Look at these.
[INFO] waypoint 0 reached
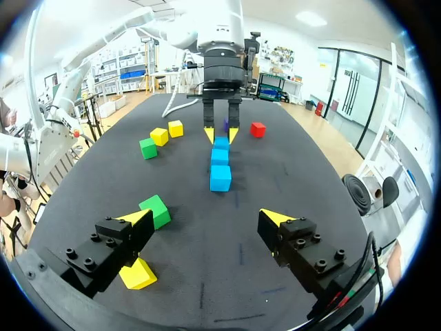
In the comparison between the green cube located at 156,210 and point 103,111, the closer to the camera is the green cube located at 156,210.
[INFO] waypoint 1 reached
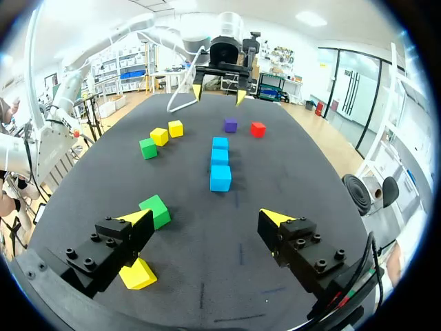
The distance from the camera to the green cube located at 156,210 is 16.3cm.
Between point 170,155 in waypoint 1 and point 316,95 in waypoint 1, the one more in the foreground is point 170,155 in waypoint 1.
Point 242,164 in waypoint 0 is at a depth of 28.9cm.
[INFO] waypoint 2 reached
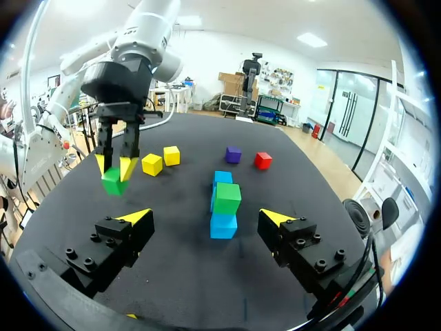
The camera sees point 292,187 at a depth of 29.2cm.
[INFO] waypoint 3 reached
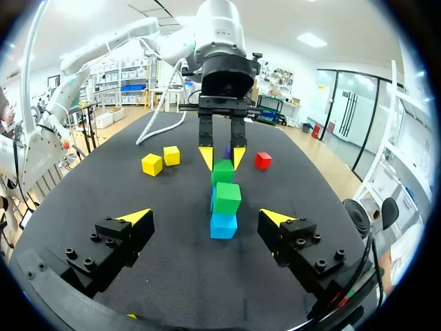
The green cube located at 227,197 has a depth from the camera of 16.8cm.
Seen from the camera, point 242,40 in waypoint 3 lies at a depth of 18.8cm.
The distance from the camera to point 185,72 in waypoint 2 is 368.9cm.
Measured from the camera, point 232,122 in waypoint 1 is 37.1cm away.
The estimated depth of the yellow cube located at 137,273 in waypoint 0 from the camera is 9.8cm.
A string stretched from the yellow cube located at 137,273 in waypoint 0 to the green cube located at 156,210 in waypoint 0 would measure 8.3cm.
